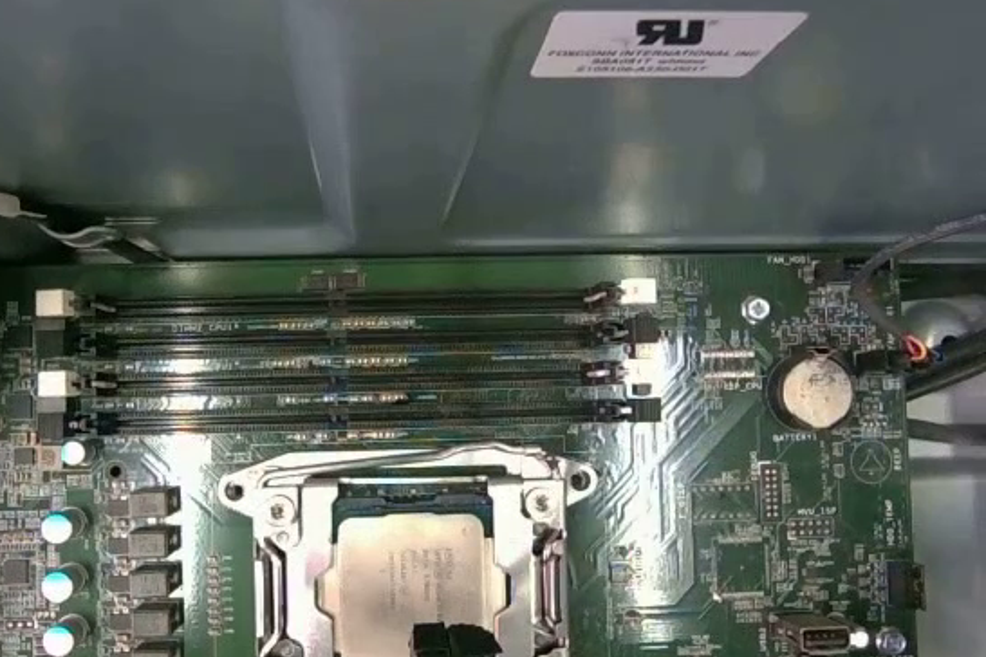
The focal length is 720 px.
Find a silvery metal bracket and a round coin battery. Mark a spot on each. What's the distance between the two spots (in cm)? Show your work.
Silvery metal bracket: pixel (304, 580), depth: about 18.7 cm
Round coin battery: pixel (818, 383), depth: about 19.6 cm
Offset across the image: about 14.9 cm
Depth offset = 19.6 - 18.7 = 0.9 cm
Straight-line distance = sqrt(offset across the image^2 + depth offset^2) = sqrt(14.9^2 + 0.9^2) = 14.9 cm
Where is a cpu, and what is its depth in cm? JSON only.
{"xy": [418, 576], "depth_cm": 18.7}
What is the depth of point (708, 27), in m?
0.086
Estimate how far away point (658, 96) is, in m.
0.105
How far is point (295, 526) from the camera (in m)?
0.190
